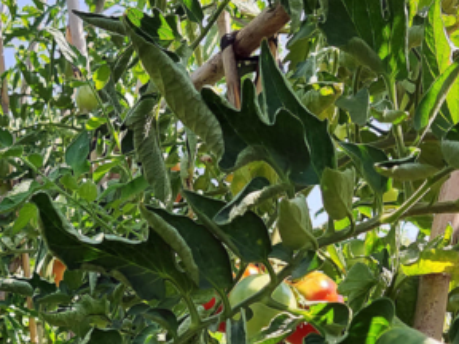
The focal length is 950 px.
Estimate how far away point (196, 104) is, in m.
0.587
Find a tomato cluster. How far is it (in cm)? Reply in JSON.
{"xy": [281, 298], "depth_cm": 80.7}
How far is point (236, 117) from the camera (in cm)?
58.4
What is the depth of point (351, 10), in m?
0.600
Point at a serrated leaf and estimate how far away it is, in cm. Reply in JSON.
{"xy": [112, 254], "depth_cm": 60.7}
